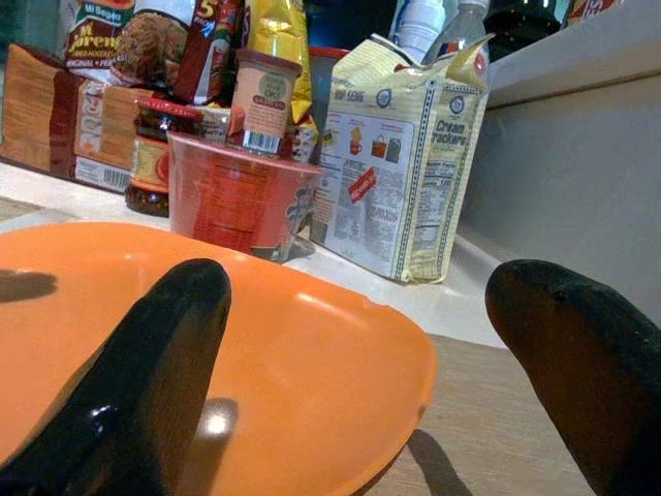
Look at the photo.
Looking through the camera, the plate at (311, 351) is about 200 millimetres away.
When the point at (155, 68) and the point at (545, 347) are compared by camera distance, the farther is the point at (155, 68).
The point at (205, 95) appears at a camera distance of 434 millimetres.
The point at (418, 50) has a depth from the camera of 561 millimetres.
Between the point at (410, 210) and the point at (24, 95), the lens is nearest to the point at (410, 210).
